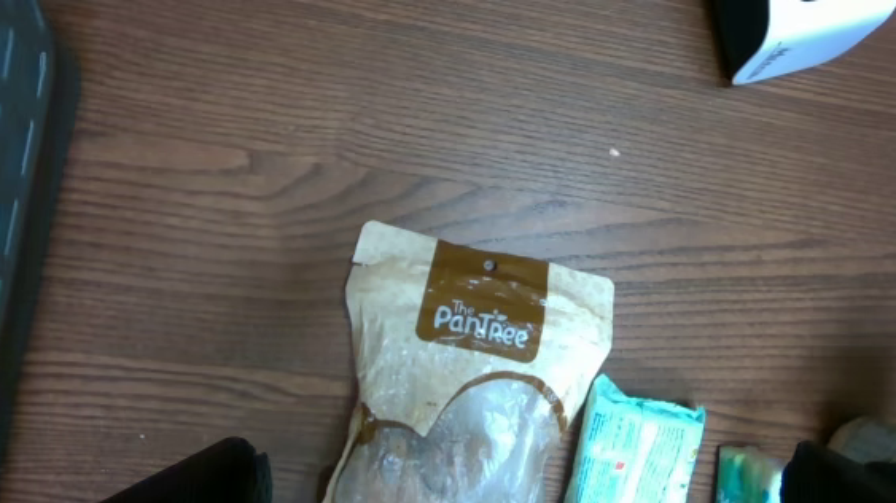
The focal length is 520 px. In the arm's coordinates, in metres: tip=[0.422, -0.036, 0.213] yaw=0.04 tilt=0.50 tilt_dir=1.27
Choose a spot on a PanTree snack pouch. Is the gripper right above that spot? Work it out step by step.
PanTree snack pouch: at (484, 325)
Spot straight below the gripper: (443, 353)
Offset right in the picture ≈ 0.023 m
Offset up in the picture ≈ 0.015 m
Picture right, in the arm's axes = (cos(yaw), sin(yaw)) = (cos(0.04), sin(0.04)) = (0.999, 0.040)
Picture up, in the arm's axes = (-sin(yaw), cos(yaw)) = (-0.040, 0.999)
Move = offset right × picture right + offset up × picture up = 0.023 × (0.999, 0.040) + 0.015 × (-0.040, 0.999) = (0.022, 0.016) m
Goal = tip + move = (0.422, -0.036) + (0.022, 0.016) = (0.444, -0.020) m
Length of the move = √(0.022² + 0.016²) = 0.027 m
Lined up (within 0.02 m)? 0.027 ≥ 0.02, so no
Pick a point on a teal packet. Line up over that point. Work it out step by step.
Teal packet: at (640, 440)
Spot straight below the gripper: (443, 353)
Offset right in the picture ≈ 0.116 m
Offset up in the picture ≈ -0.053 m
Picture right, in the arm's axes = (cos(yaw), sin(yaw)) = (cos(0.04), sin(0.04)) = (0.999, 0.040)
Picture up, in the arm's axes = (-sin(yaw), cos(yaw)) = (-0.040, 0.999)
Move = offset right × picture right + offset up × picture up = 0.116 × (0.999, 0.040) + (-0.053) × (-0.040, 0.999) = (0.118, -0.048) m
Goal = tip + move = (0.422, -0.036) + (0.118, -0.048) = (0.540, -0.084) m
Length of the move = √(0.118² + (-0.048)²) = 0.127 m
Lined up to begin with (within 0.02 m)? 0.127 ≥ 0.02, so no
